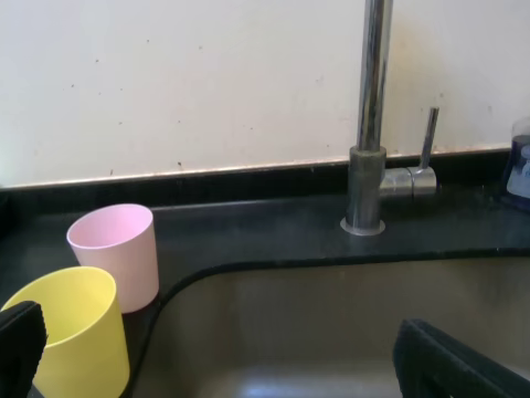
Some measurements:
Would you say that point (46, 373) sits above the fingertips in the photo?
No.
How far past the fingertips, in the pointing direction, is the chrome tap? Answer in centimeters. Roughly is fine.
That'd be 29 cm.
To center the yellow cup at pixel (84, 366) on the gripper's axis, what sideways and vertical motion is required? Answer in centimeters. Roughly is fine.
It needs 8 cm left and 12 cm down.
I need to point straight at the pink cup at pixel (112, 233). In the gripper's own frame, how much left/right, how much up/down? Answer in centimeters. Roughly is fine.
Move the gripper 11 cm left and 12 cm down.
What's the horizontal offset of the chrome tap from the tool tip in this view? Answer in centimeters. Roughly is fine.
17 cm right or so.
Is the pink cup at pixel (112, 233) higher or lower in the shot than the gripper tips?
In the shot, the pink cup at pixel (112, 233) appears higher than the gripper tips.
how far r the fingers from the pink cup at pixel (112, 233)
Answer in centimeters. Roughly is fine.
approx 27 cm
